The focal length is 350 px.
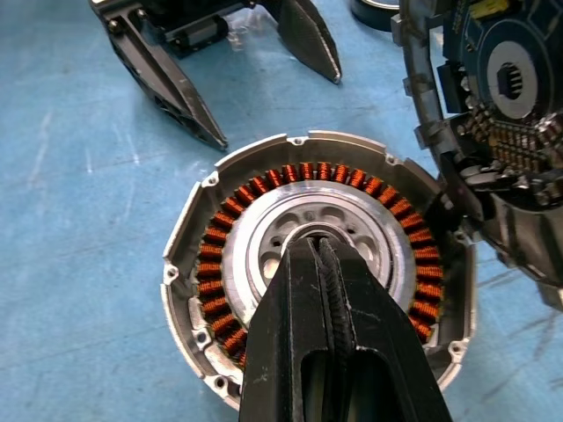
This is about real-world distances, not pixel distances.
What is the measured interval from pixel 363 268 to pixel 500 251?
4.3 cm

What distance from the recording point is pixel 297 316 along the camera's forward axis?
6.4 centimetres

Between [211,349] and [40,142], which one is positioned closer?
[211,349]

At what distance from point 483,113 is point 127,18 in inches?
6.03

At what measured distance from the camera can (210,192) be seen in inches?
4.86

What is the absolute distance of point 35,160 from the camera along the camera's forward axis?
0.168m

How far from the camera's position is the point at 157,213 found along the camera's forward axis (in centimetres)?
15.3

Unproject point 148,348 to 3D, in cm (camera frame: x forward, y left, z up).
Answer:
(12.6, 4.7, -4.9)

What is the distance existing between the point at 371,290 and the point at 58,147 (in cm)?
17.1

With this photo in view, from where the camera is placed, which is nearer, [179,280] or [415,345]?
[415,345]

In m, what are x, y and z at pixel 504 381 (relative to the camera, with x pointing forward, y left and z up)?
(0.118, -0.079, -0.057)

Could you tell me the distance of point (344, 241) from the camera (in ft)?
0.392

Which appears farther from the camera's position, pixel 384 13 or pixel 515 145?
pixel 384 13

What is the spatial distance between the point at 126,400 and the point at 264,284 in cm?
6.4

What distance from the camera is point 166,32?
18.7 cm

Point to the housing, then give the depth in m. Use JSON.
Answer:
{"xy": [202, 256], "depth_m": 0.117}

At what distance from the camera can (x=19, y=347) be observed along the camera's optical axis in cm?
12.7

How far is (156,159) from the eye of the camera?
16.7 centimetres
